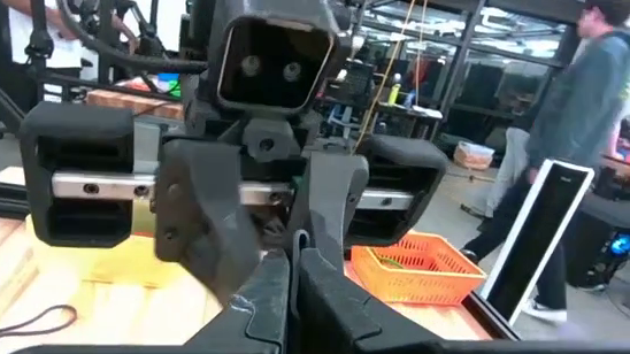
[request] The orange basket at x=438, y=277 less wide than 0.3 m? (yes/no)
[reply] Yes.
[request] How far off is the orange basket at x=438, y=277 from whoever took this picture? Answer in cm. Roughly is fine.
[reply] 46 cm.
